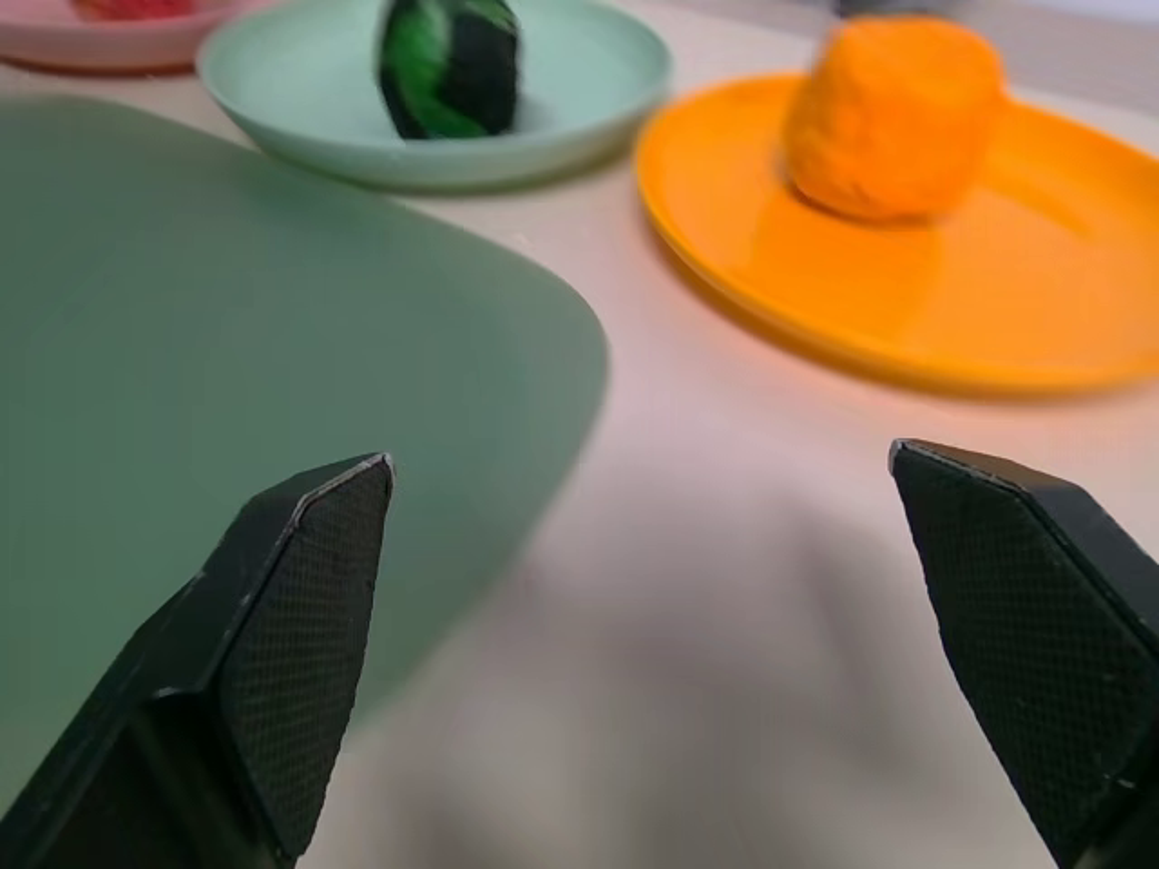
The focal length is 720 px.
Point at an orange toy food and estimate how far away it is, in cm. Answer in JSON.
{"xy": [895, 113], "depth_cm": 22.5}
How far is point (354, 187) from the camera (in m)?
0.26
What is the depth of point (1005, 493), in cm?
7.6
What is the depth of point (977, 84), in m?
0.23
